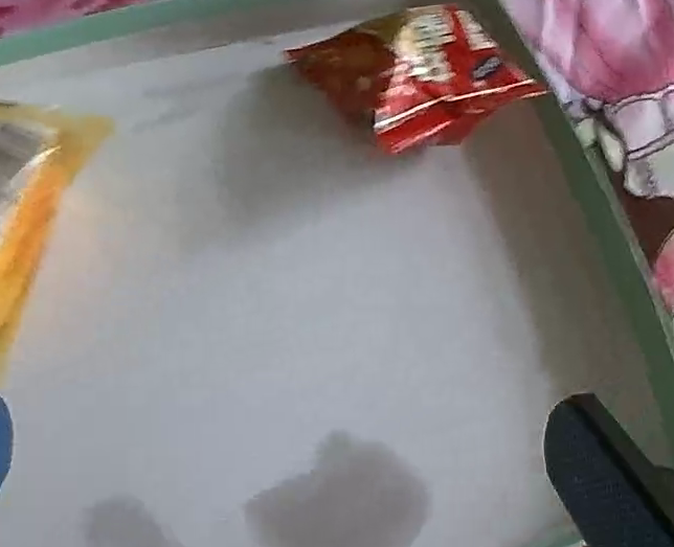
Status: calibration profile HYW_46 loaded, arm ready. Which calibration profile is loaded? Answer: Profile HYW_46
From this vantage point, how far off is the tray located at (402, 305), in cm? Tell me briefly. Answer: About 22.3 centimetres from the camera.
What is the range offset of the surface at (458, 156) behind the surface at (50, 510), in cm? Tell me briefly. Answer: About 5.9 centimetres further away.
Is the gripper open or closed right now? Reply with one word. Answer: Open
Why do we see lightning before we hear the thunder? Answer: Light travels much faster than sound, so the flash reaches us first.
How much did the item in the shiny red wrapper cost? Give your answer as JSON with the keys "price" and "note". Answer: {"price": null, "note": "The price can't be told from the photo."}
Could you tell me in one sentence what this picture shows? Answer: A shiny red packet and part of a yellow-orange one lie on a pale surface with a green border, with patterned pink fabric beyond it and gripper fingers at the edges.
